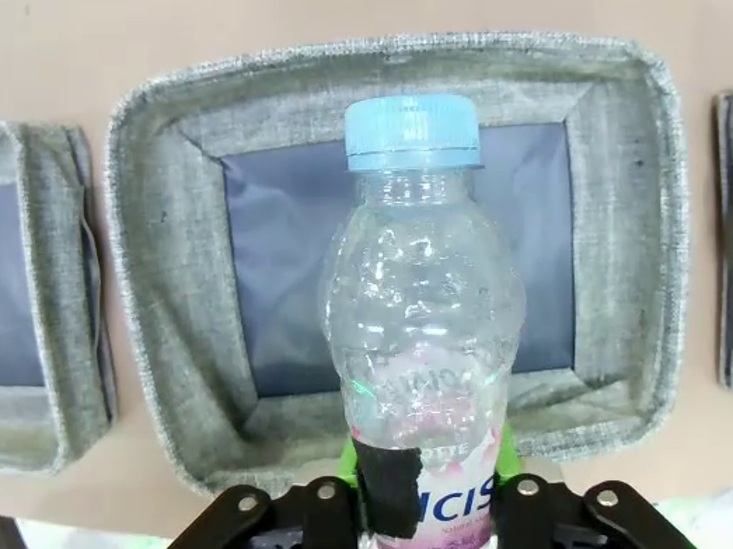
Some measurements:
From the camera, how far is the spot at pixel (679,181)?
8.7 inches.
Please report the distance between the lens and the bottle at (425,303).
3.8 inches.
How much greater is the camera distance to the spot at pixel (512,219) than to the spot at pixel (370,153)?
7.8 inches.
